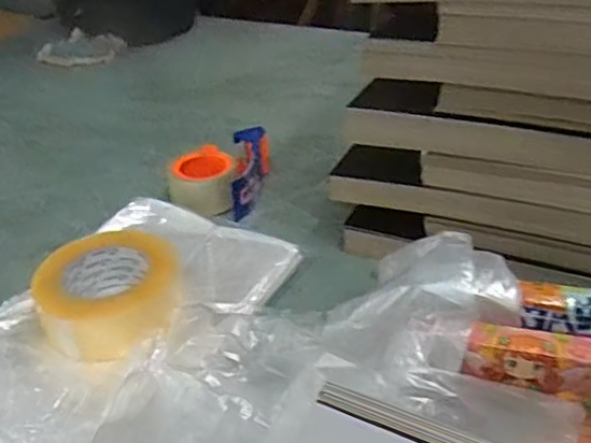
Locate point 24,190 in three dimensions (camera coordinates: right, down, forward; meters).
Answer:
(-0.376, -0.042, 0.871)

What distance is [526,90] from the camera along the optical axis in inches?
22.73

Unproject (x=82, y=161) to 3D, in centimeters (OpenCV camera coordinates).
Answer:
(-32.8, -9.2, 96.9)

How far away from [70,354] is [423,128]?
39.2 centimetres

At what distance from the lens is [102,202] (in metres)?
0.862

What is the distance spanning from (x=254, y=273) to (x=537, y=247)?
0.290 meters

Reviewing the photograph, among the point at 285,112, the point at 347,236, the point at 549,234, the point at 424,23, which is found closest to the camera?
the point at 424,23

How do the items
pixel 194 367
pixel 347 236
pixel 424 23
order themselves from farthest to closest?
pixel 347 236 → pixel 424 23 → pixel 194 367

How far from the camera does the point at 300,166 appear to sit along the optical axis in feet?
2.962

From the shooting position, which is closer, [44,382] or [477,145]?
[44,382]

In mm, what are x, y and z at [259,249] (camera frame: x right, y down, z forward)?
(-39, 31, 696)

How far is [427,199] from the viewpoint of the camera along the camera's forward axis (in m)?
0.658

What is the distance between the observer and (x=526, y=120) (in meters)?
0.591

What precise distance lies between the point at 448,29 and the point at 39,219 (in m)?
0.552

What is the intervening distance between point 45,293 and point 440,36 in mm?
430

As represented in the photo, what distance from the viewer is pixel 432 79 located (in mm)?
592

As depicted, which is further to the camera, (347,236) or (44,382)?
(347,236)

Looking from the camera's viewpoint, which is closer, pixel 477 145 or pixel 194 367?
pixel 194 367

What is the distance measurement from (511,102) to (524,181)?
8.0cm

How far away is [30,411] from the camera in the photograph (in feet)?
1.648

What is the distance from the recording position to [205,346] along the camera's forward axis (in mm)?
507

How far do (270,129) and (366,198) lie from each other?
42.3cm

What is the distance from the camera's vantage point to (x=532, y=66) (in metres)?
0.567
